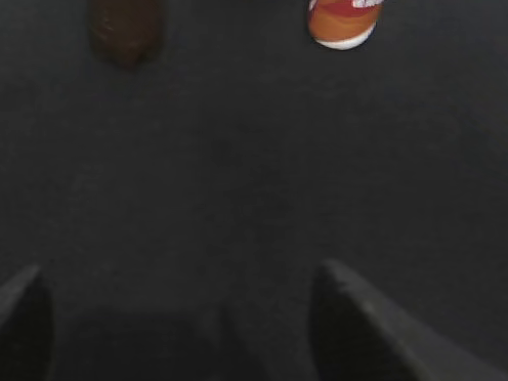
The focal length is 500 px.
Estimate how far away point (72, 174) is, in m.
0.34
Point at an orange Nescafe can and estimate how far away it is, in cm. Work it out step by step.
Pixel: (348, 9)
Edge pixels: (308, 10), (380, 10)
Size in pixels = 380 - 308 = 72 px
True size ~ 5.4 cm
Depth = focal length * true size / size in pixels = 500 * 5.4 / 72 = 37.5 cm
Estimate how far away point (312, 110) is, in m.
0.37
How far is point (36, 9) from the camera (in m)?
0.42
